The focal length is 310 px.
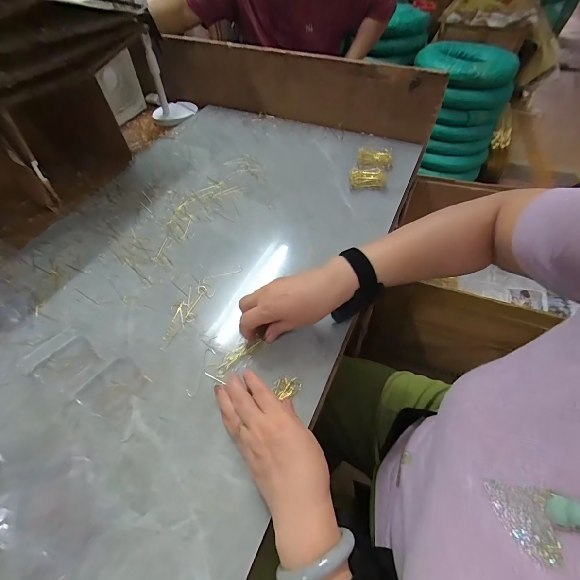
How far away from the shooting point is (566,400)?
20.4 cm

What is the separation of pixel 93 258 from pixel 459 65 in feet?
5.294

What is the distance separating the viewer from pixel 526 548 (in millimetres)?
175

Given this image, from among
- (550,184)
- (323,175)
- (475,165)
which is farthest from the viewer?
(550,184)

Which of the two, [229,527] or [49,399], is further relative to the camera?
[49,399]

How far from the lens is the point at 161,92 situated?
0.859m

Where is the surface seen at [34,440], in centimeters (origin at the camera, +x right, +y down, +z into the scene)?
(-28.4, 16.7, 34.6)

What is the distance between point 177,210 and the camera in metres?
0.600

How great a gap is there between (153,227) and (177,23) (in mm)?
1057

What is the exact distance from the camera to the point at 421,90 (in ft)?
2.131

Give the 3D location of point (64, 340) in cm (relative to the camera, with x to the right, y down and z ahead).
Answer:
(-30.6, 6.9, 42.2)

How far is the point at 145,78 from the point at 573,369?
46.69 inches

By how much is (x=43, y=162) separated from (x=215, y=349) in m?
0.697

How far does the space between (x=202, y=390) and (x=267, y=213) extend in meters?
0.351

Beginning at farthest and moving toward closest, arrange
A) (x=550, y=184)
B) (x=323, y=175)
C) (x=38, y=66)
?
(x=550, y=184) > (x=323, y=175) > (x=38, y=66)

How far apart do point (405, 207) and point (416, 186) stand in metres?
0.050

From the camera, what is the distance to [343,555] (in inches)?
9.44

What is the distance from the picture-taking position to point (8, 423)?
36.1cm

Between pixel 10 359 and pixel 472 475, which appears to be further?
pixel 10 359

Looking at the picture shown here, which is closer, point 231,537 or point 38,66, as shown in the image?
point 231,537

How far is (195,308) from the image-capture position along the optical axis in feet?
1.483

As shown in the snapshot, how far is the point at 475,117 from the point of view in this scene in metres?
1.491

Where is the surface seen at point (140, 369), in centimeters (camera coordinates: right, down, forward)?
(-18.9, 10.1, 39.5)
